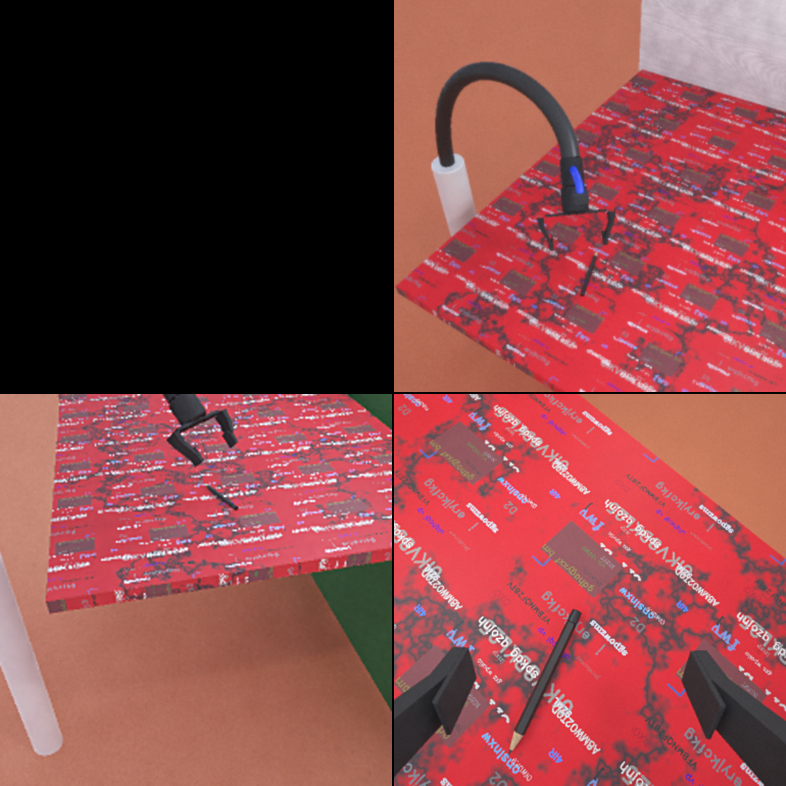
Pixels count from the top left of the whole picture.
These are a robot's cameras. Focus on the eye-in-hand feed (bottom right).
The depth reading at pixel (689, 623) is 25.2 cm.
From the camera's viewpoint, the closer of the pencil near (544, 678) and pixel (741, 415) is the pencil near (544, 678).
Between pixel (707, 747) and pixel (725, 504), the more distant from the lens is pixel (725, 504).
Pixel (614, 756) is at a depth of 21.6 cm.
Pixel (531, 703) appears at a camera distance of 21.1 cm.
